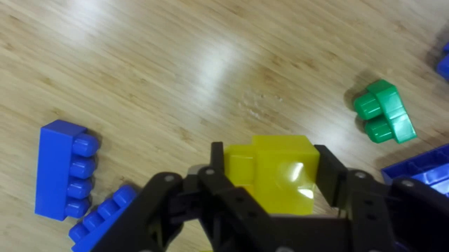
direction to move the blue brick at (67, 146) to reach the yellow block at (270, 165), left or right: right
the blue brick at (67, 146) is the destination; in depth from the camera, the yellow block at (270, 165) goes farther
